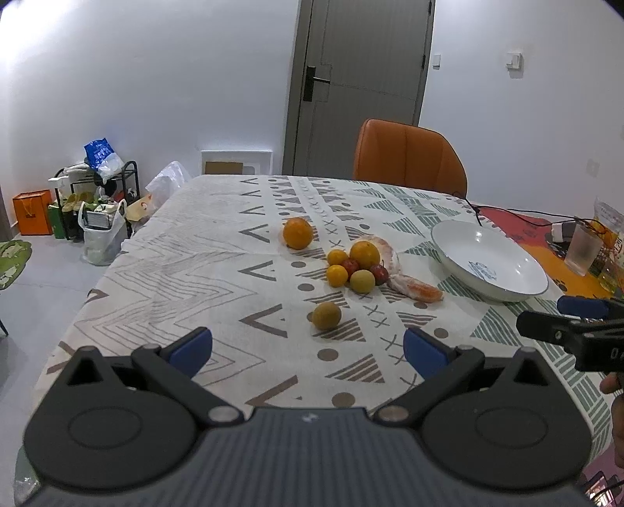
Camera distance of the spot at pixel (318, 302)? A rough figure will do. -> Approximately 301 millimeters.
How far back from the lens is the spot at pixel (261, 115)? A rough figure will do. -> Depth: 1612 millimeters.
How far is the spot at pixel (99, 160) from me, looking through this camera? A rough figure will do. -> I'd estimate 1380 millimeters.
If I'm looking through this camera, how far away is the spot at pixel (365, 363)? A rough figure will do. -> Roughly 237 millimeters from the viewpoint.
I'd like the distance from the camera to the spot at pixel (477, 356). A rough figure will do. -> I'd say 80 millimeters.
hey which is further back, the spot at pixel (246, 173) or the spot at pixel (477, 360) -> Farther: the spot at pixel (246, 173)
